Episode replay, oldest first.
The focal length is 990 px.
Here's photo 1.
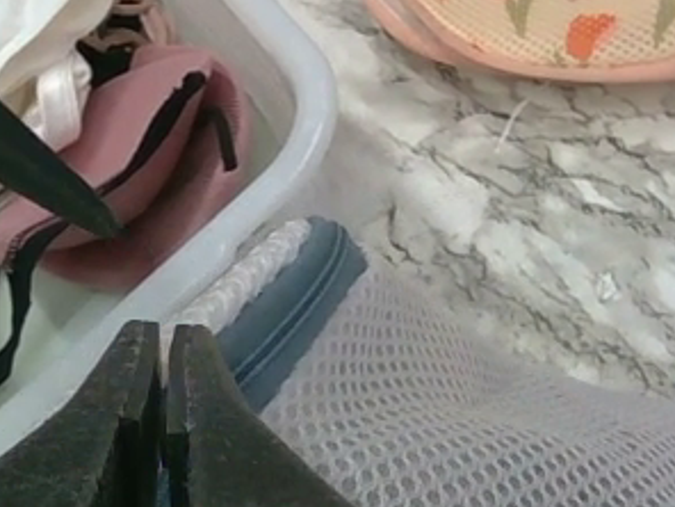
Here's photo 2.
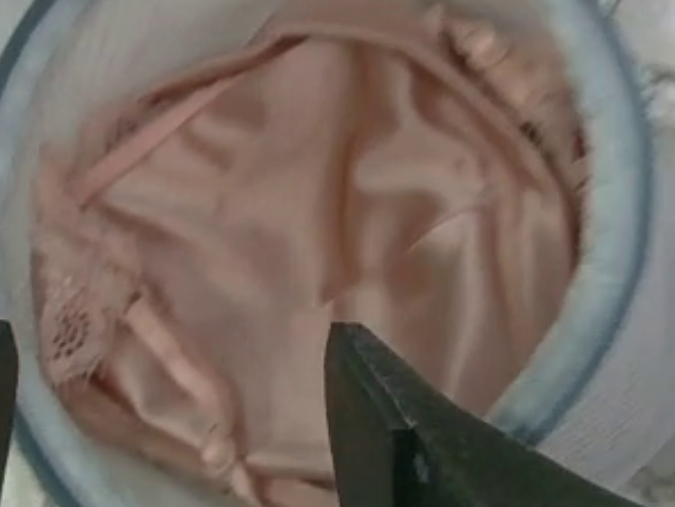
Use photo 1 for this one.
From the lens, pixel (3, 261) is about 0.35 meters away.
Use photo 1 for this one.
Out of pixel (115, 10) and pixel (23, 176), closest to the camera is pixel (23, 176).
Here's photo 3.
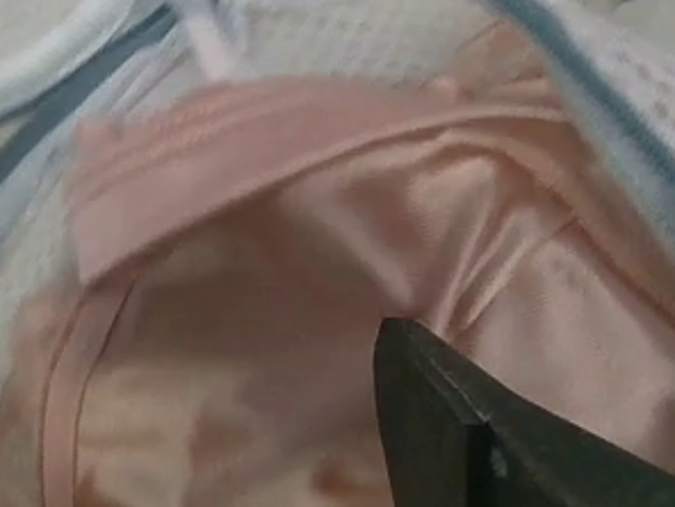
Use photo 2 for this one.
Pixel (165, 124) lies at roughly 0.26 meters from the camera.
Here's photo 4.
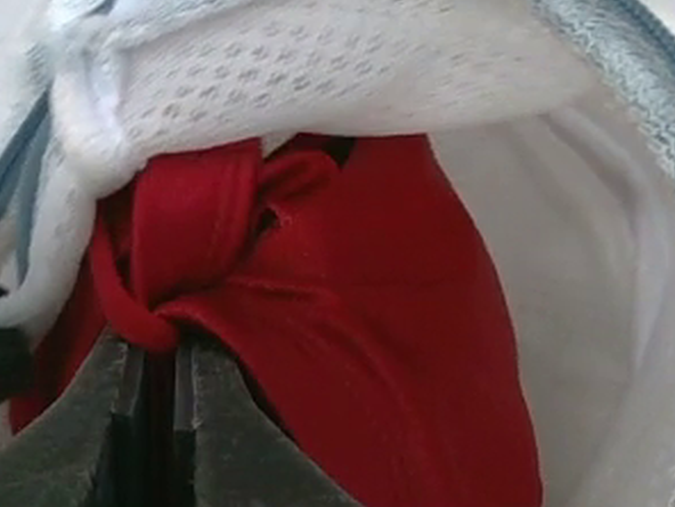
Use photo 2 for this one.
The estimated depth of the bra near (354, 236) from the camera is 0.25 meters.
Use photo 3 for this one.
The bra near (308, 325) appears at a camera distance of 0.18 meters.
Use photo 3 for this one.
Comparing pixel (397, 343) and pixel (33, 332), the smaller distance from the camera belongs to pixel (397, 343).
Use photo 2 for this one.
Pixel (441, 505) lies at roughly 0.08 meters from the camera.
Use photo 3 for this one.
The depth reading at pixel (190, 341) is 0.18 meters.
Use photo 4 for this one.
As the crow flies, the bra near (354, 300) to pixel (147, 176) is 0.03 meters.
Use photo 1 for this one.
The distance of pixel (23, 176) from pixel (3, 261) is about 0.19 meters.
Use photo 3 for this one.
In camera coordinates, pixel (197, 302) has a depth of 0.18 meters.
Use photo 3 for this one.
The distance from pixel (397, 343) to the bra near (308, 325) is 0.04 meters.
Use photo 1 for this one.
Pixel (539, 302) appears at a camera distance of 0.37 meters.
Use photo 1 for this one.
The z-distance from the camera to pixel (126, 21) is 0.47 meters.
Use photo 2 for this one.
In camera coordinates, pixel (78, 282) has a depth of 0.24 meters.
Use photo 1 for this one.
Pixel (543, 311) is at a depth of 0.37 meters.
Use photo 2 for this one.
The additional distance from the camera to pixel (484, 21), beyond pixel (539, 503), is 0.15 meters.
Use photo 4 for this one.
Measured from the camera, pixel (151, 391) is 0.12 meters away.
